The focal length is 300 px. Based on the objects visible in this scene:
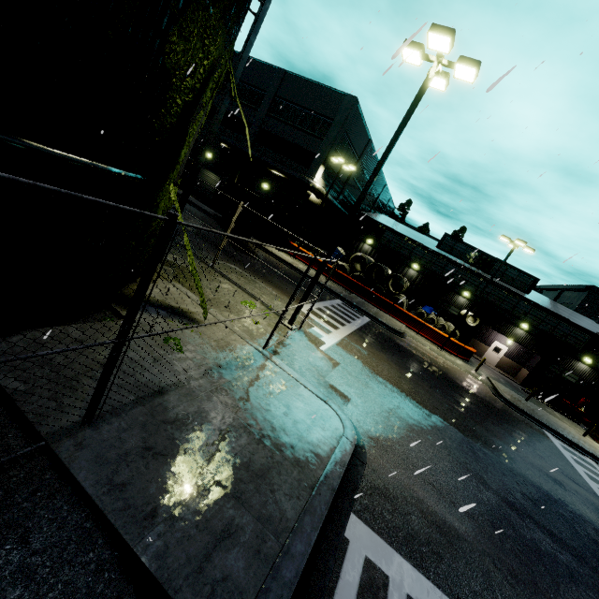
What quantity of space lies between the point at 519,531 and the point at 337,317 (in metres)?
11.5

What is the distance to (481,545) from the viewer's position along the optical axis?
6.10m

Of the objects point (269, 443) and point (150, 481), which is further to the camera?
point (269, 443)

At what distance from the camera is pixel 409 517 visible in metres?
5.78

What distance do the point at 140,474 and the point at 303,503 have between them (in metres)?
2.36

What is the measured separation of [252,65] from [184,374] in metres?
35.2

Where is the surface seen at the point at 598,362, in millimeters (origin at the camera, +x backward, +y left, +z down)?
(-28234, -28190, 5956)

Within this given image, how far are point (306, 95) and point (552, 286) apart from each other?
5707 cm

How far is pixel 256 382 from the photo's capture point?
677cm

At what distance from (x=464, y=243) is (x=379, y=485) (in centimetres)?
3503

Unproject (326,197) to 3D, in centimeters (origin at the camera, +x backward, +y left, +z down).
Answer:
(-2800, -249, -958)

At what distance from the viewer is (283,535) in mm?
3906

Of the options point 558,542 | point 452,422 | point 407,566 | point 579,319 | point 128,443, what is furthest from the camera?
point 579,319

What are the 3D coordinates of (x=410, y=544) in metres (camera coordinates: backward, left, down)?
(-5.20, -1.92, 4.25)

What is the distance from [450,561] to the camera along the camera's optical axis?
209 inches

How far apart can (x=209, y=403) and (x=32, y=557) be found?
9.28ft

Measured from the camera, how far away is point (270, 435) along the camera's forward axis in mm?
5449

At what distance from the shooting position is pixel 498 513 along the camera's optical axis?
24.5 ft

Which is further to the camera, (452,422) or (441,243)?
(441,243)

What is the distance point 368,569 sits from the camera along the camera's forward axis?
14.4 feet

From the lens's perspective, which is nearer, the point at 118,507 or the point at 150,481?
the point at 118,507

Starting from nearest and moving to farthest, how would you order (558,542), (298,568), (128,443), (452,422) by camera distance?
(298,568) → (128,443) → (558,542) → (452,422)

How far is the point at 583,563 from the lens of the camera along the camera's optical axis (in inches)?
290
